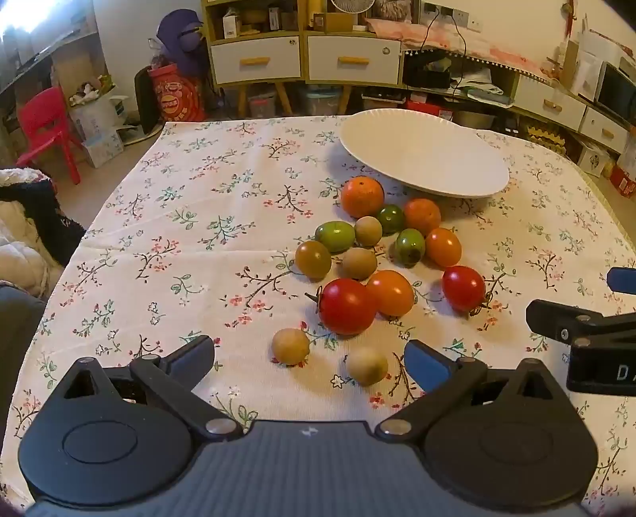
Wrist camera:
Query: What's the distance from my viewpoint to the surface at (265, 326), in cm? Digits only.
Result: 22.1
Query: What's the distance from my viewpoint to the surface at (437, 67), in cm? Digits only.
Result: 89.0
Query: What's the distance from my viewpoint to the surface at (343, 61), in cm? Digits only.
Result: 94.3
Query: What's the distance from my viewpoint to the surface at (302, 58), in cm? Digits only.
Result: 95.0
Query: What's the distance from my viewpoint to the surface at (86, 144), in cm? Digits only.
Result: 104.3
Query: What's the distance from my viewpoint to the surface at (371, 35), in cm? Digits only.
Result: 84.9
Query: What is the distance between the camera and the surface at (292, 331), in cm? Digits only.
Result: 19.5
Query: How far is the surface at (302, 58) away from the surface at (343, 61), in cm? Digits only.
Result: 16.2
